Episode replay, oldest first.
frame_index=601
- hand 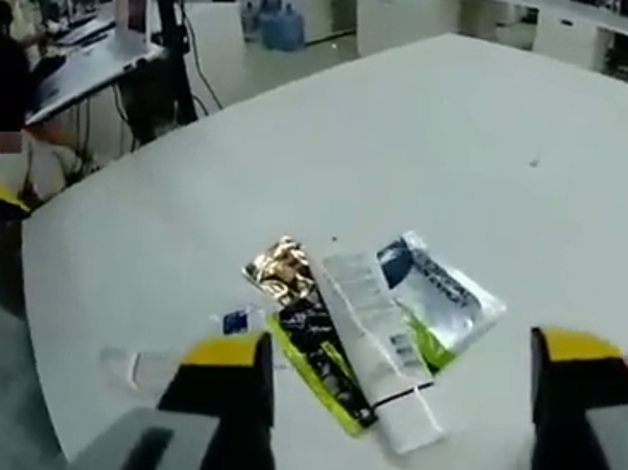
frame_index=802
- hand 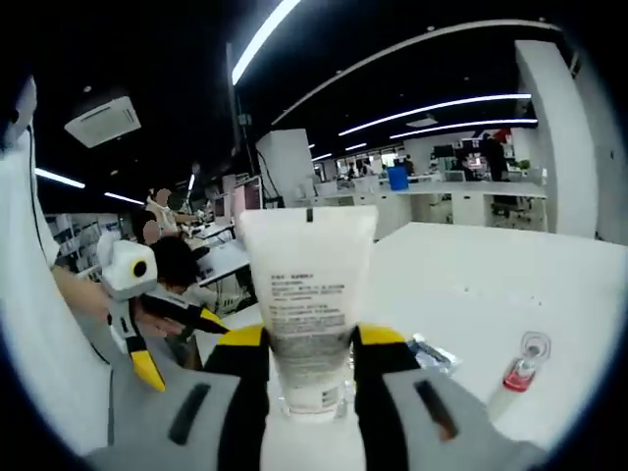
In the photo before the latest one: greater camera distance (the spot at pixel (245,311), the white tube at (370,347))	The spot at pixel (245,311).
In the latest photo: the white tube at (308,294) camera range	8.5 cm.
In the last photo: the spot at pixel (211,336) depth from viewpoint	45.3 cm.
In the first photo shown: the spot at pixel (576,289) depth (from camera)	25.2 cm.
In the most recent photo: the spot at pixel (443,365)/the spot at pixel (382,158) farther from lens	The spot at pixel (382,158).
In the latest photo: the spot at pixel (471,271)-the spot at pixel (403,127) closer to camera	The spot at pixel (471,271).
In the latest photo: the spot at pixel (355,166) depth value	551.0 cm.
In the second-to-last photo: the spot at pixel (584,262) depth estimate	27.0 cm.
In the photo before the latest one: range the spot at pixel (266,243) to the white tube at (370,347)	16.5 cm.
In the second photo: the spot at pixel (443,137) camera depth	456.0 cm.
